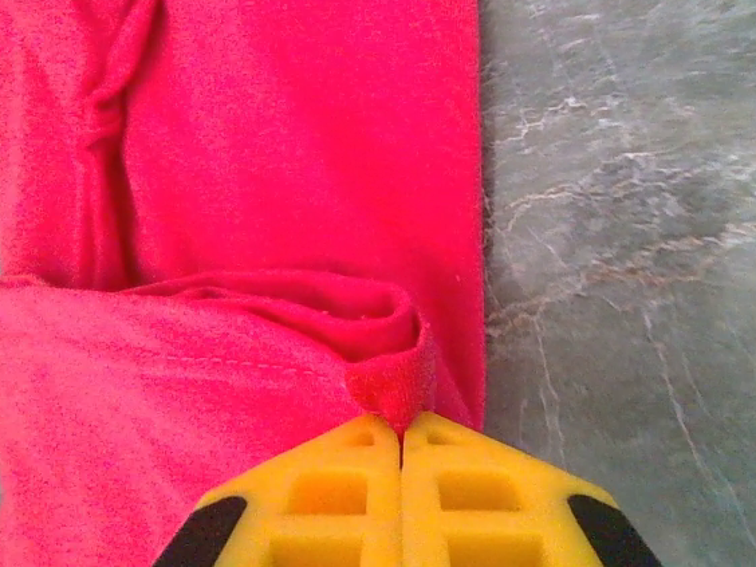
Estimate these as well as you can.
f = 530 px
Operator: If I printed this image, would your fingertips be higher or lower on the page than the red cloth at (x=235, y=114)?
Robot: lower
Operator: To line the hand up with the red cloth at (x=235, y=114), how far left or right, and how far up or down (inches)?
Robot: 1.6 in left, then 1.8 in up
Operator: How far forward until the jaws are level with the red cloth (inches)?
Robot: ~2.3 in
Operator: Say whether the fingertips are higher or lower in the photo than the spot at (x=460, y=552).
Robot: higher
